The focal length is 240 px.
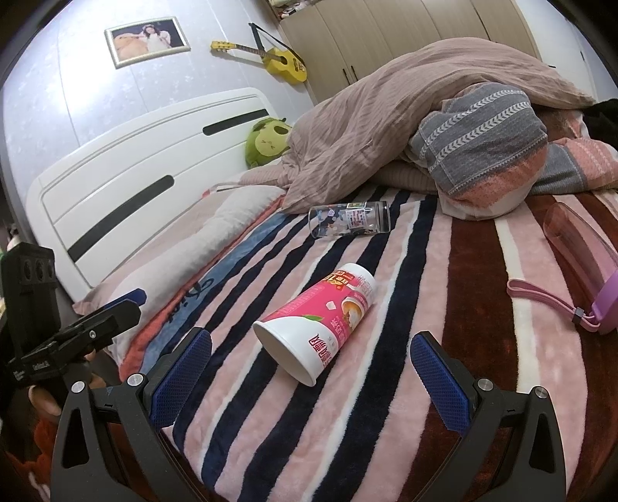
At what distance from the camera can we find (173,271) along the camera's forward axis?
0.438 meters

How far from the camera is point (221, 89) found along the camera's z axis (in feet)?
3.598

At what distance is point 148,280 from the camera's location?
0.399 meters

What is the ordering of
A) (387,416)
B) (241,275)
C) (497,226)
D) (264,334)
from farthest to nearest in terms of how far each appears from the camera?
1. (241,275)
2. (497,226)
3. (264,334)
4. (387,416)

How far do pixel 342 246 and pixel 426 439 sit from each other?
32.2 cm

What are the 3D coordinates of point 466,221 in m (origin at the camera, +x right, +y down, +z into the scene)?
(0.254, -0.068, 0.318)

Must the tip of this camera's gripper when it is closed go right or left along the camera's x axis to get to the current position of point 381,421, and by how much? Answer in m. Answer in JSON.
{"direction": "right", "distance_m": 0.058}

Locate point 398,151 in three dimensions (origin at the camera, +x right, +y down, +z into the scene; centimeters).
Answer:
(19.4, -24.1, 44.4)

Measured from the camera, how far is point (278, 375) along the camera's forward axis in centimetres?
24.0

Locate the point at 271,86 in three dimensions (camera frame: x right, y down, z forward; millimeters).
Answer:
(-279, -1353, 1432)

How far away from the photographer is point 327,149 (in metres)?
0.612

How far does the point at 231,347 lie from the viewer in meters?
0.291

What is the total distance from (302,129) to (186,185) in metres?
0.540

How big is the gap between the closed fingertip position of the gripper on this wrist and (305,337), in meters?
0.065

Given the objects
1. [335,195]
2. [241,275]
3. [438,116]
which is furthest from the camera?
[335,195]

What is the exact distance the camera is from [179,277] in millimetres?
446

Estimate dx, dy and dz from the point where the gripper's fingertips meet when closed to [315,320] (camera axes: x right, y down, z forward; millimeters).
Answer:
(5, 13, 73)

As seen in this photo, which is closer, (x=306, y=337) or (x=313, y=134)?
(x=306, y=337)

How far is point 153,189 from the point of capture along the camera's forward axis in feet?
2.511

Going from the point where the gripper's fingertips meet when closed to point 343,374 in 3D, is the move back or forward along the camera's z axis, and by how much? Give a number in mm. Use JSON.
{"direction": "forward", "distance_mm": 80}

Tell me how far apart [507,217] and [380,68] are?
1.672 feet

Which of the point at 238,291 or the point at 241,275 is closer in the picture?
the point at 238,291

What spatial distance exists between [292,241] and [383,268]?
22.0 centimetres

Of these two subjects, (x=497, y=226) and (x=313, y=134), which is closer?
(x=497, y=226)

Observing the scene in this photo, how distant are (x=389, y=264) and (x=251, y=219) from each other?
1.405ft

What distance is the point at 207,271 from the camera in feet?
1.673

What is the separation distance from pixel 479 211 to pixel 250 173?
0.778 m
